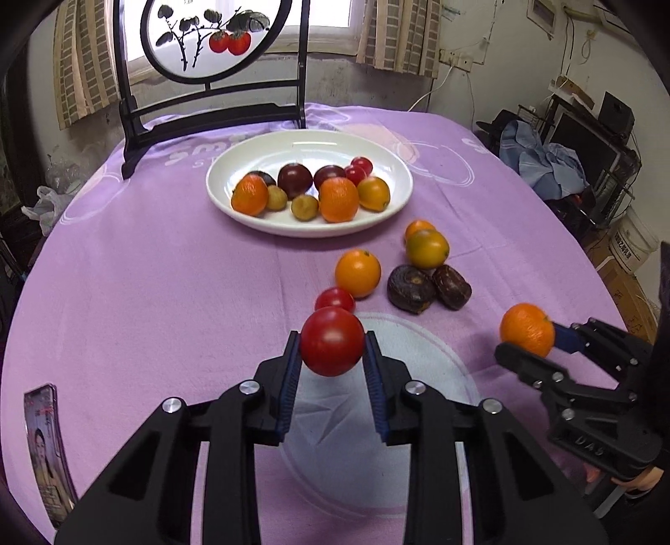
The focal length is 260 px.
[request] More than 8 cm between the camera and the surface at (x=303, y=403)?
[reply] Yep
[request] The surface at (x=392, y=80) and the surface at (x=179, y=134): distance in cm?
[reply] 94.3 cm
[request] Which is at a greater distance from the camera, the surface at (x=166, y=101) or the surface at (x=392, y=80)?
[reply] The surface at (x=392, y=80)
